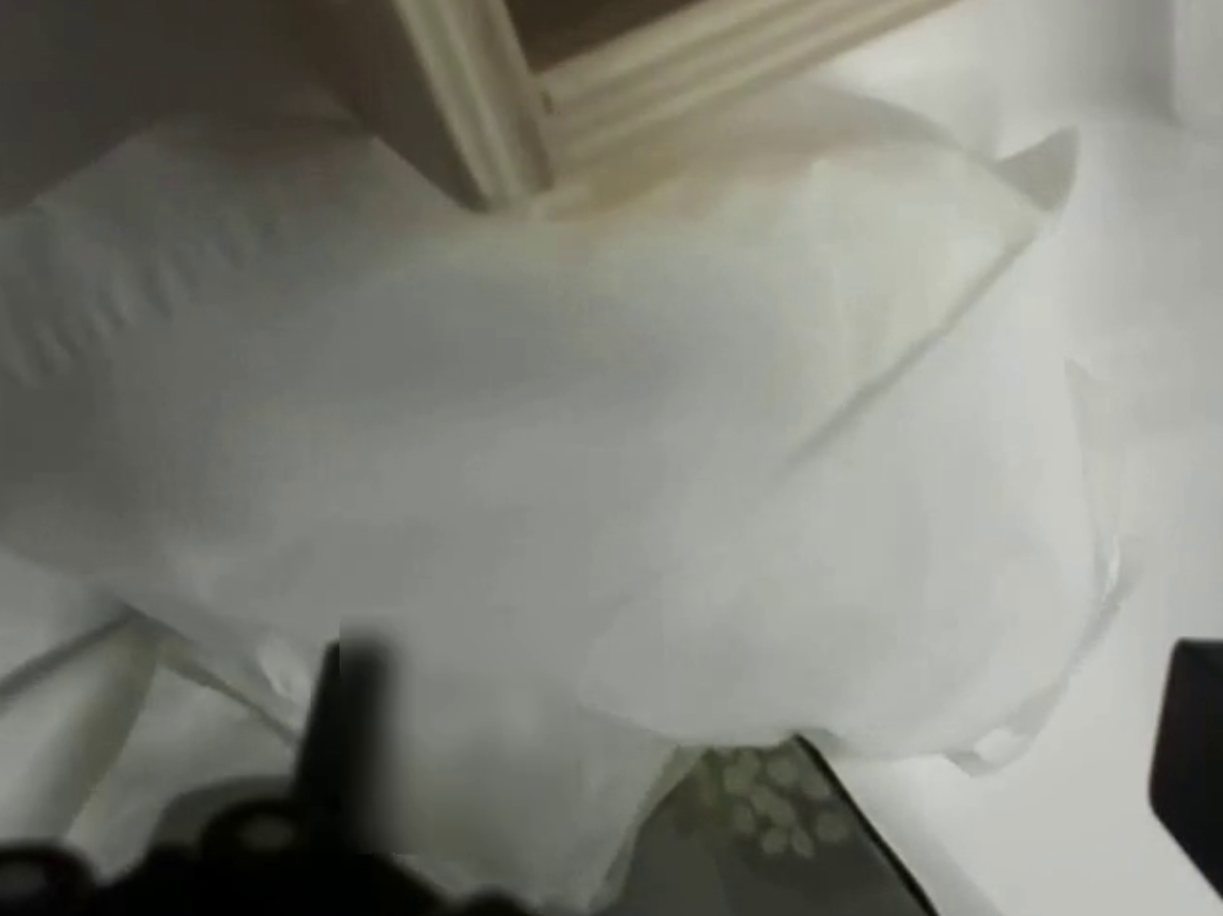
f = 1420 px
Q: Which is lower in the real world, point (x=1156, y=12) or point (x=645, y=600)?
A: point (x=1156, y=12)
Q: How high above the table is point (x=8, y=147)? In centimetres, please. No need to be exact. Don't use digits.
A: zero centimetres
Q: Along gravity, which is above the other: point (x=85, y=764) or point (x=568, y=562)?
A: point (x=568, y=562)
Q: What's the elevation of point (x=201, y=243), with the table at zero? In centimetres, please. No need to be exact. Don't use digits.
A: six centimetres
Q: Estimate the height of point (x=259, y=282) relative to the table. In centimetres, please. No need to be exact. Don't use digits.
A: six centimetres
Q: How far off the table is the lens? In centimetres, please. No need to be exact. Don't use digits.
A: twenty-six centimetres
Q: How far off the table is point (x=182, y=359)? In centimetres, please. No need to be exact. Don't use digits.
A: six centimetres
